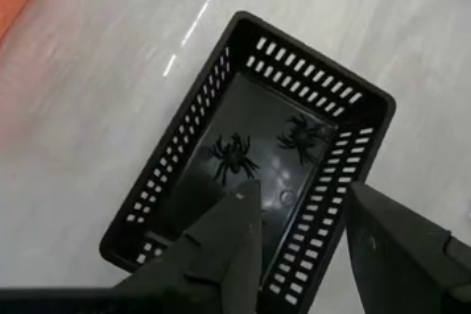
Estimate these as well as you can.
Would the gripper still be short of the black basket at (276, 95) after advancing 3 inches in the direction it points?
Yes.
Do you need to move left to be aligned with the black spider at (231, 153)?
Yes.
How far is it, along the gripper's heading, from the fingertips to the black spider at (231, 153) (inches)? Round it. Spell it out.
Six inches.
